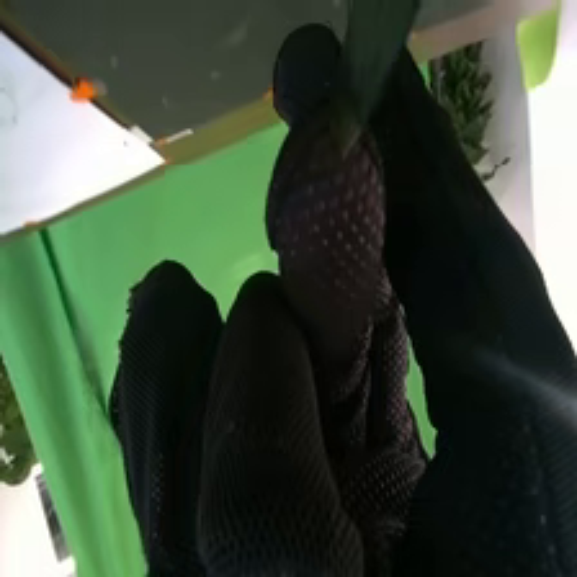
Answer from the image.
Which has the lower depth value, the spot at pixel (x=21, y=470) or the spot at pixel (x=52, y=305)? Tell me briefly.
Should be the spot at pixel (x=52, y=305).
Not the pixel distance, the real one: how far is the spot at pixel (x=50, y=372) from the spot at pixel (x=14, y=276) in inches? No need to be exact. Tell me briefly.
About 9 inches apart.
how far between the spot at pixel (x=109, y=253) and the spot at pixel (x=52, y=305)
I need it in inches. No need to be exact. Tell me briefly.
Close to 10 inches.
